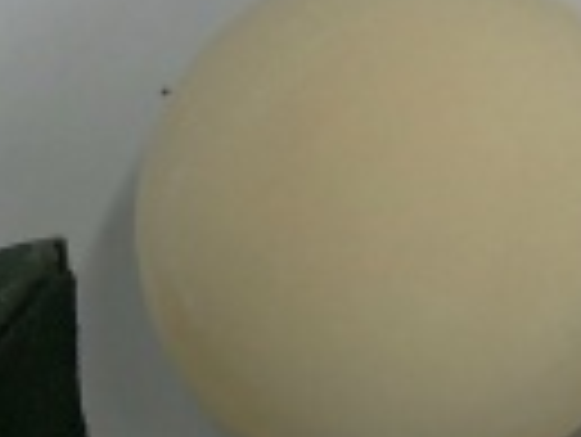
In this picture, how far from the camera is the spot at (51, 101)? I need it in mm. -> 159 millimetres
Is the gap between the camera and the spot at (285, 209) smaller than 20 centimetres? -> Yep
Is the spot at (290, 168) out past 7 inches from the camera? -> Nope
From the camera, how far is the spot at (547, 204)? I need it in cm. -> 10.9 centimetres
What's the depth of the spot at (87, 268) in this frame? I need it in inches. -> 6.0 inches
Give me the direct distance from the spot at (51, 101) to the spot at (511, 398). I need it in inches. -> 3.5 inches
